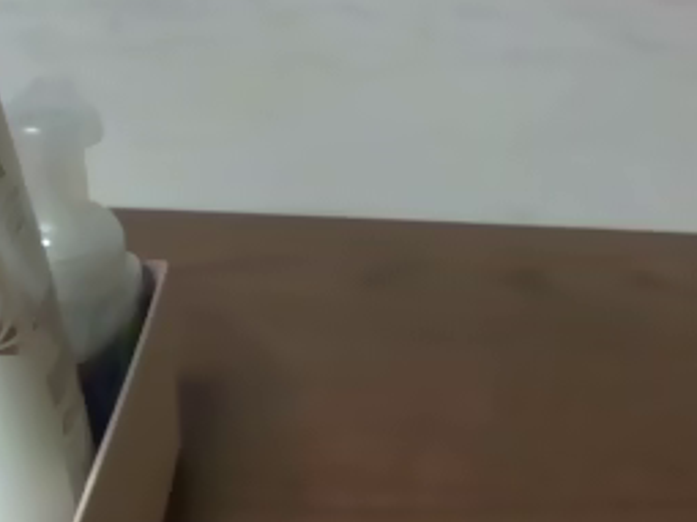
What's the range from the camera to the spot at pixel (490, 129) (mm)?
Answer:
roughly 595 mm
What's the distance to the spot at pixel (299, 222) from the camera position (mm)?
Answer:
roughly 618 mm
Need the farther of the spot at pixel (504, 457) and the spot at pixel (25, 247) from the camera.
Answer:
the spot at pixel (504, 457)
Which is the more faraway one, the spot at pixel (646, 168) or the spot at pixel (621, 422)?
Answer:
the spot at pixel (646, 168)
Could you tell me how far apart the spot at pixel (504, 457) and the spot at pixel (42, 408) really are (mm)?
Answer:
roughly 233 mm
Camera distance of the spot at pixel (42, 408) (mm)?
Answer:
roughly 220 mm
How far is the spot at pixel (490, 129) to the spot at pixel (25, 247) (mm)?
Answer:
roughly 421 mm
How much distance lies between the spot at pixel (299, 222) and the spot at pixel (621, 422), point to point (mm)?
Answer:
roughly 275 mm
